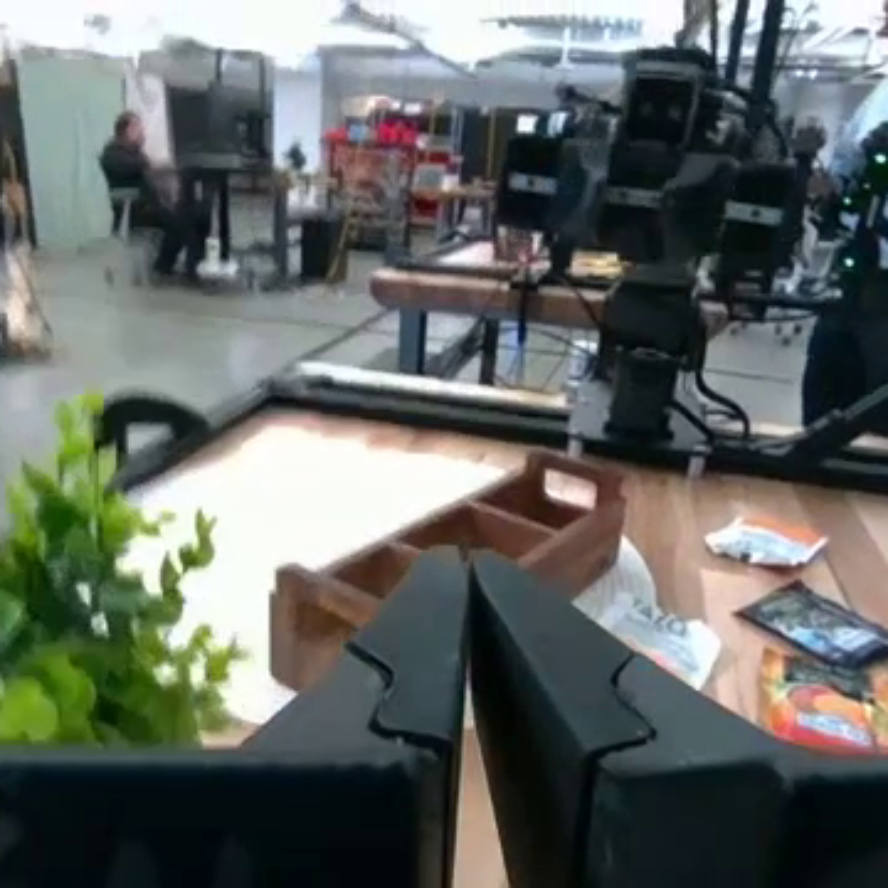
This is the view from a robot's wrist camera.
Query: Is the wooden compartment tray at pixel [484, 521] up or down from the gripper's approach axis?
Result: down
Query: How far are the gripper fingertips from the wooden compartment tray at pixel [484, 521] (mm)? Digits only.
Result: 390
